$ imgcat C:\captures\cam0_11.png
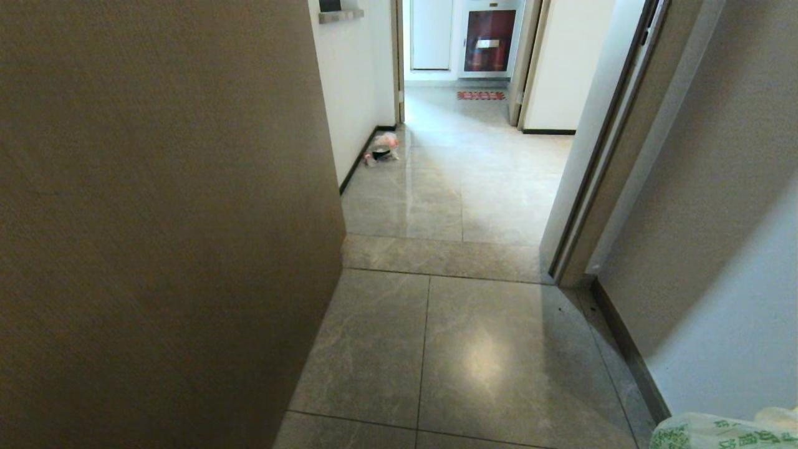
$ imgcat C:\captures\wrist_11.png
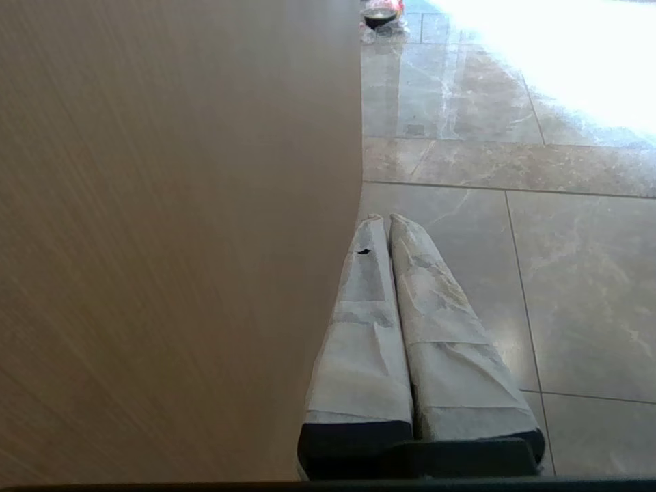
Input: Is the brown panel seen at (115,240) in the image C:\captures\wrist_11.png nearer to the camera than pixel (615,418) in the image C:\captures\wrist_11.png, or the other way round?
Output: brown panel seen at (115,240) in the image C:\captures\wrist_11.png
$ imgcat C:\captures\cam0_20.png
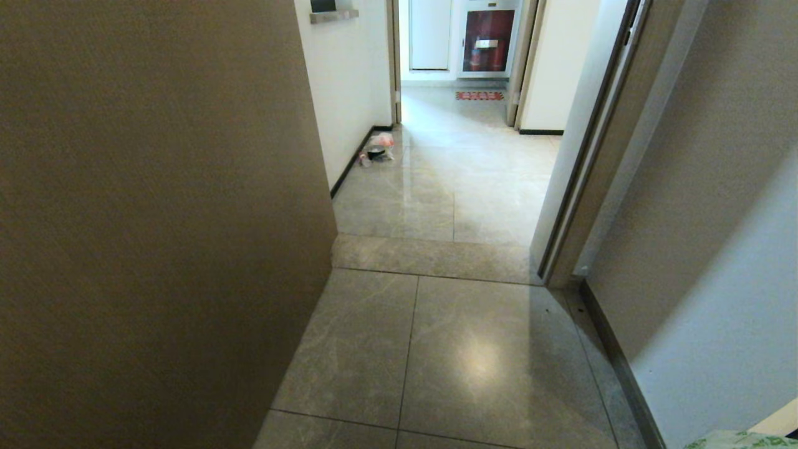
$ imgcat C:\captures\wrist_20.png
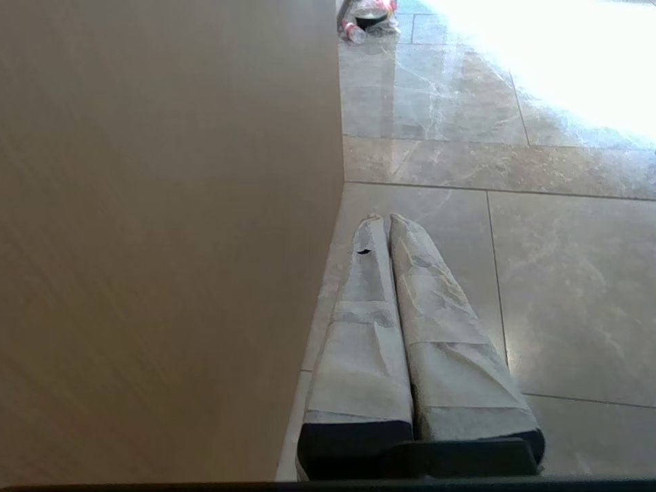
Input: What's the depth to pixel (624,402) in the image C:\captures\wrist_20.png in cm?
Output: 78.6
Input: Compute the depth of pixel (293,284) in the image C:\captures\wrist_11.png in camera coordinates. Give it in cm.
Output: 52.9
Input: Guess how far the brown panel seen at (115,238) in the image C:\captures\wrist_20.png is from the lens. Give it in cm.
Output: 28.2
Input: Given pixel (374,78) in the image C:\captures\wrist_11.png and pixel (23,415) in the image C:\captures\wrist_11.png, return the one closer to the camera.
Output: pixel (23,415) in the image C:\captures\wrist_11.png
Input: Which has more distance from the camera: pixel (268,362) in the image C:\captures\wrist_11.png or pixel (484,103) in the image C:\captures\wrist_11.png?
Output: pixel (484,103) in the image C:\captures\wrist_11.png
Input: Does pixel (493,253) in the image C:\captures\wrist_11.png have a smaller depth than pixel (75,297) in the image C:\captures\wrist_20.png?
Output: Nope
